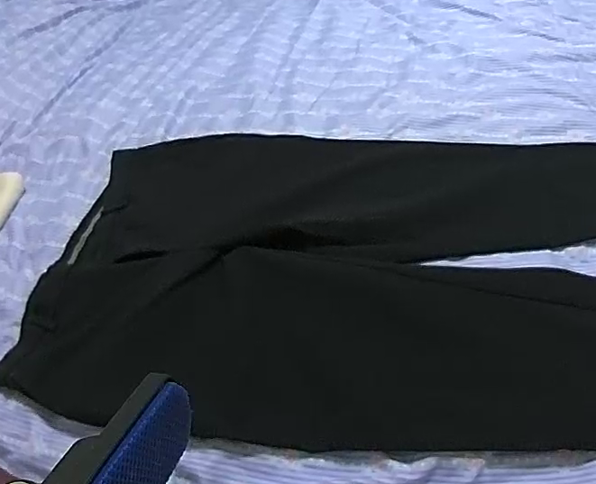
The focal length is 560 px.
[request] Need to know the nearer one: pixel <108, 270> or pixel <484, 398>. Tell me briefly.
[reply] Should be pixel <484, 398>.
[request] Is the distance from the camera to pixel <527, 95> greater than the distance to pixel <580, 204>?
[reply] yes
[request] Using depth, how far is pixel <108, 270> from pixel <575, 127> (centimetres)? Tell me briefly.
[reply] Approximately 69.4 centimeters.
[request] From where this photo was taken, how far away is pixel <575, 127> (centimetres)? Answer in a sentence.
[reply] The depth is 76.0 centimeters.
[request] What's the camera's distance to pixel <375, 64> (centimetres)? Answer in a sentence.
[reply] The depth is 97.7 centimeters.
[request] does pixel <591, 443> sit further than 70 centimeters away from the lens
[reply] no
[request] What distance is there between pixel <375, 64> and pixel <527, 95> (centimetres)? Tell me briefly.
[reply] Roughly 28.5 centimeters in a straight line.
